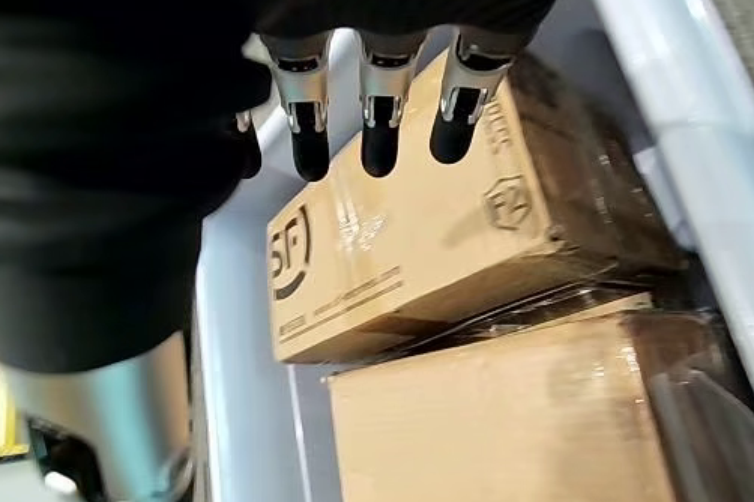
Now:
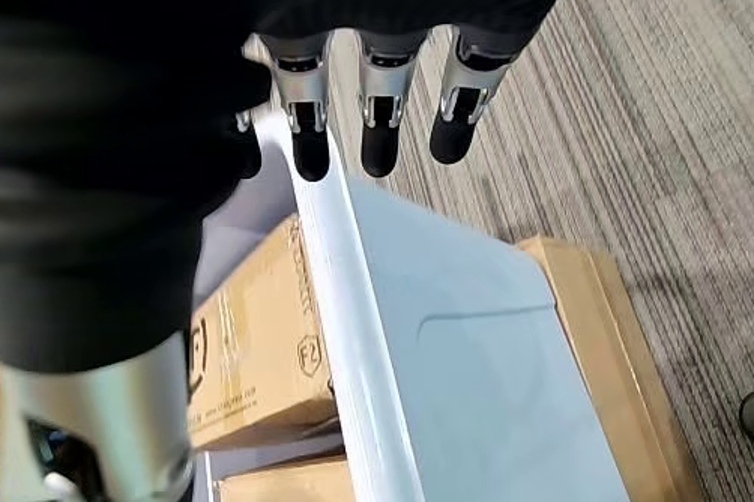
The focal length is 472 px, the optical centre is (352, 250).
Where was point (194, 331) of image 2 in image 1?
[287, 227]
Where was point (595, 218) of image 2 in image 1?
hidden
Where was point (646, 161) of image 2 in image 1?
out of view
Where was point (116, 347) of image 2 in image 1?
on the gripper
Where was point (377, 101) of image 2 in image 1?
on the gripper
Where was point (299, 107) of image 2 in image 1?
on the gripper
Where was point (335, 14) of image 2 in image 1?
on the gripper
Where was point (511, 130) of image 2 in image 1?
hidden
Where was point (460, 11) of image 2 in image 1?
on the gripper
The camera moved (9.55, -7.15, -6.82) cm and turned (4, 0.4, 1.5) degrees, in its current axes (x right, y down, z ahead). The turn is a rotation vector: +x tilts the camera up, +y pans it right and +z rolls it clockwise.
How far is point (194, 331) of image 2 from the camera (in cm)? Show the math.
Match in image 1: (287, 227)
Lens distortion: small
Corrected for the turn = (287, 227) rotated by (-4, -0.4, -1.5) degrees = (284, 262)
Parallax in x = 284 - 194 = 90 px
Pixels from centre = 284 - 352 = -68 px
Depth = (focal length * move right - pixels from centre * move ahead) / parallax = (472 * 9.55 - (-68) * (-6.82)) / 90 = (4507.6 - 463.76) / 90 = 4043.84 / 90 = 44.9 cm
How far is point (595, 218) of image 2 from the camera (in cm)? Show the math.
Match in image 1: hidden, so can't triangulate
Depth by eye ~ 55.1 cm
